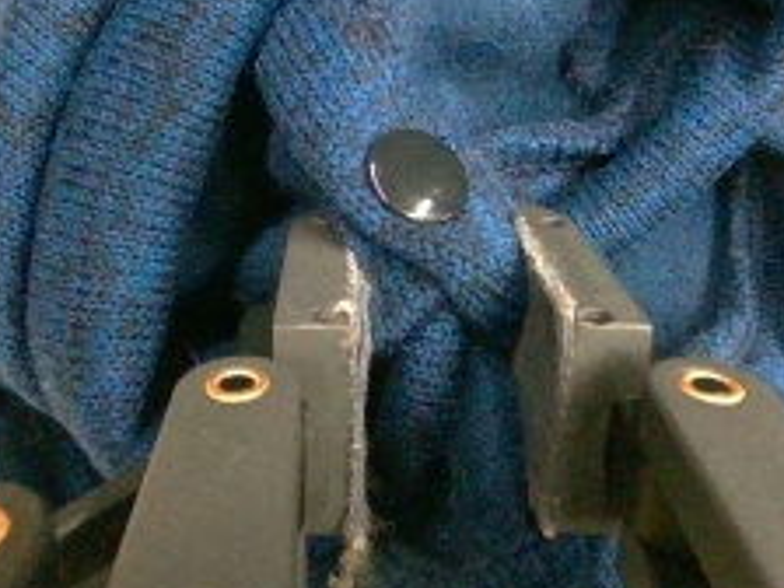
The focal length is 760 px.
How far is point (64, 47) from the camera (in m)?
0.081
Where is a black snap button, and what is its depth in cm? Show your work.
Location: (418, 176)
Opposite edges: (369, 176), (467, 176)
Apparent size = 467 - 369 = 98 px
True size ≈ 1.2 cm
Distance = focal length × true size / apparent size = 760 × 1.2 / 98 = 9.3 cm
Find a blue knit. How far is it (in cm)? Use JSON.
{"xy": [145, 96], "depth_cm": 8.2}
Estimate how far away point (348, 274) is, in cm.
8.3
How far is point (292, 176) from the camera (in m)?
0.096
